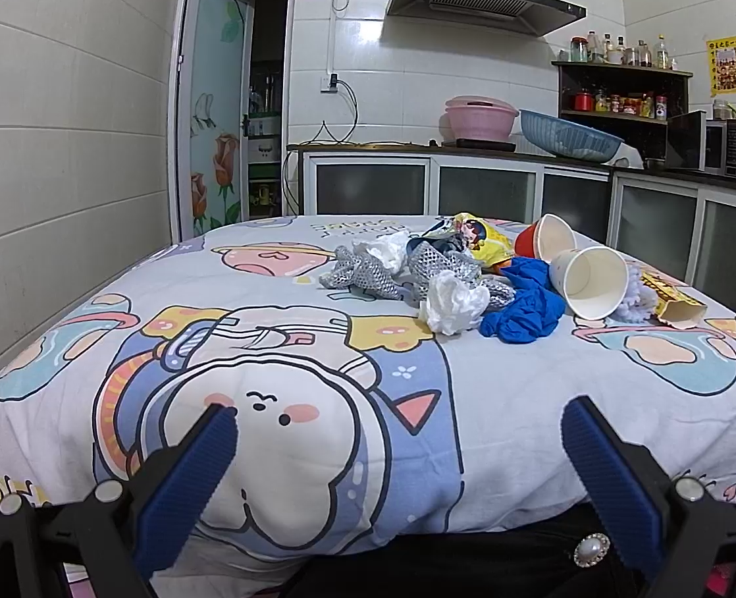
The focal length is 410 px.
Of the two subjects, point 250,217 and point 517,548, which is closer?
point 517,548

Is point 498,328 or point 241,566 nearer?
point 241,566

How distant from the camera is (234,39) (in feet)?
7.228

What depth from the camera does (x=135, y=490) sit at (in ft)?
0.223

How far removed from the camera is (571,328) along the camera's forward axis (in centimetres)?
33.8

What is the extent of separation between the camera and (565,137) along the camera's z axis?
5.125 ft

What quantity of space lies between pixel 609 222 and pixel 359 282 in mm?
1701

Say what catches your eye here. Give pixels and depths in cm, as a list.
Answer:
- table [280, 424]: 23.0 cm
- crumpled white tissue [452, 302]: 31.3 cm
- blue glove [525, 305]: 33.0 cm

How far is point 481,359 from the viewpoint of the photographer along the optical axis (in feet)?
0.933

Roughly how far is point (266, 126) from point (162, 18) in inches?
46.58

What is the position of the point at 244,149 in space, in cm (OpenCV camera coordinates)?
(-86.8, -102.8, 258.5)

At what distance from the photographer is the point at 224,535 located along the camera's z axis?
0.671 ft

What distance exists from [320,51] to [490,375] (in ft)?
6.968

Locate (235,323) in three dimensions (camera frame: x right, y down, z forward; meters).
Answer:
(-0.116, 0.022, 0.341)

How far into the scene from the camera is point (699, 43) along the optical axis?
4.179 feet

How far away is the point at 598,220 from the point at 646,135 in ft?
2.607

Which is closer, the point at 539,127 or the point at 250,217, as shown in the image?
the point at 539,127

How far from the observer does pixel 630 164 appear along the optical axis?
1.845 m
